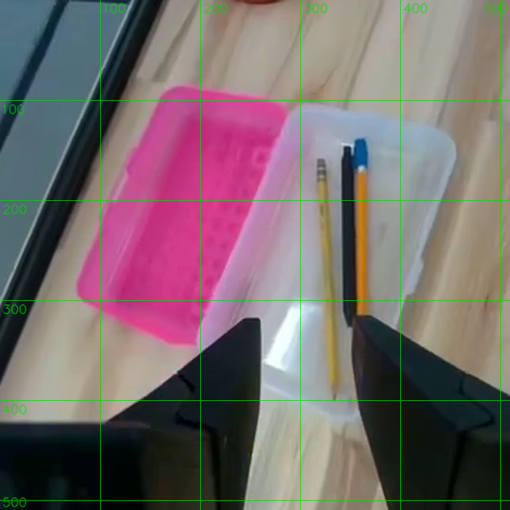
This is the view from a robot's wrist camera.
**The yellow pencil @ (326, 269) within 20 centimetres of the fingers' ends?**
No

